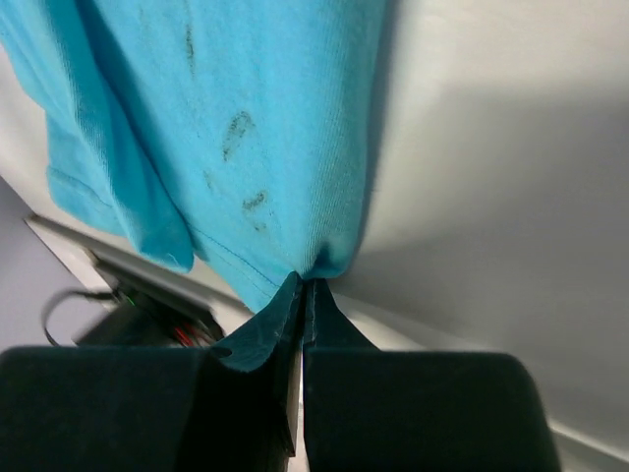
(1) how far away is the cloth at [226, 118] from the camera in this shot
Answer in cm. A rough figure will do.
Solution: About 12 cm.
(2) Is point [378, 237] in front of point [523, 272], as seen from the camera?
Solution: No.
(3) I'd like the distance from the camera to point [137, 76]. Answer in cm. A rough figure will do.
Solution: About 13 cm.
